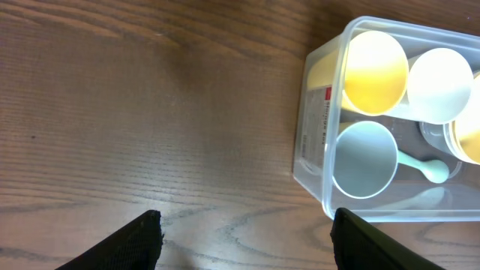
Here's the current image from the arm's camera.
Question: gripper to the yellow cup at pixel (x=377, y=62): go left or go right?
Answer: right

Question: gripper to the container at pixel (x=415, y=199): go left or go right?
Answer: right

Question: gripper to the spoon at pixel (x=433, y=168): go left or go right?
Answer: right

Question: Please estimate how far the yellow cup at pixel (x=377, y=62) lies ahead of the gripper tips along its pointing axis.
Answer: about 0.182 m

Question: Tell me how much farther the gripper must advance to line up with the spoon at pixel (x=433, y=168).
Answer: about 0.231 m

Question: how far till the fingertips are even with the container at pixel (x=415, y=199)
Answer: about 0.181 m

